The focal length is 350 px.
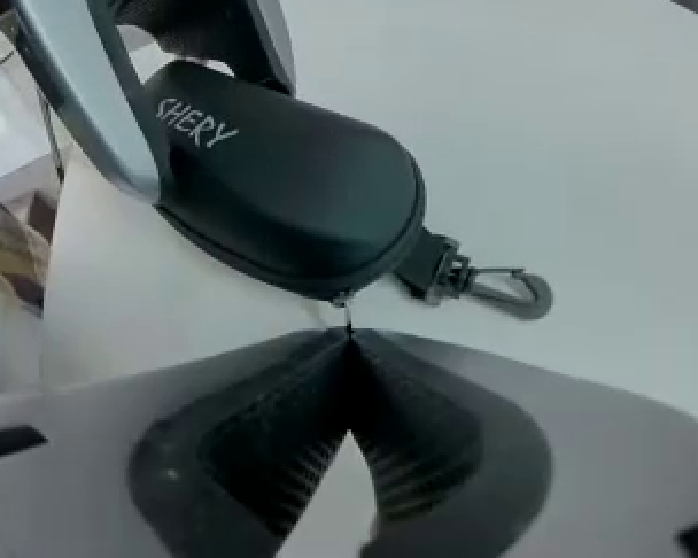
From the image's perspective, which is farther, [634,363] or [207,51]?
[207,51]

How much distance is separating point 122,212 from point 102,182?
3.6cm

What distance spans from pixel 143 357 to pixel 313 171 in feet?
0.353

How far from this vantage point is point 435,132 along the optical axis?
17.9 centimetres

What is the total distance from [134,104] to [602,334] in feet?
0.639

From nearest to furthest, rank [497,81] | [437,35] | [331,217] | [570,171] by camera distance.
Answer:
[331,217], [570,171], [497,81], [437,35]

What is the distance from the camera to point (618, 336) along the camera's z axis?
12.5 cm

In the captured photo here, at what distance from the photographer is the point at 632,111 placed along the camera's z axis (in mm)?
168

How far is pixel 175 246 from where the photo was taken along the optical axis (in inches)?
6.33

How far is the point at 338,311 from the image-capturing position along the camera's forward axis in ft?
0.467

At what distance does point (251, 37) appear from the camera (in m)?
0.133

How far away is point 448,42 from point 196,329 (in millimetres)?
256

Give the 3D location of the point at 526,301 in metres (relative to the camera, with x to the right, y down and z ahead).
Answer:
(0.071, 0.012, 0.136)

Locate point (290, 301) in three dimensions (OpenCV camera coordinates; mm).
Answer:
(-24, 10, 146)

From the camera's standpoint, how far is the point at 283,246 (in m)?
0.108

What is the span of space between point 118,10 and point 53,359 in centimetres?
17.6

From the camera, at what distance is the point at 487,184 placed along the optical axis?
0.527 feet

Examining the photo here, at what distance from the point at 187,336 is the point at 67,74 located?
10.9 centimetres

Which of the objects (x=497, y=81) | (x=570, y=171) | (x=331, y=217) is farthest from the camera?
(x=497, y=81)

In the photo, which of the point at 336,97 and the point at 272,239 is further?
the point at 336,97

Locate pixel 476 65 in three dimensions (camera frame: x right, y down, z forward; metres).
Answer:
(0.092, -0.143, 0.200)

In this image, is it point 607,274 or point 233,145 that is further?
point 607,274

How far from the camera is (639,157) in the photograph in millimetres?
155
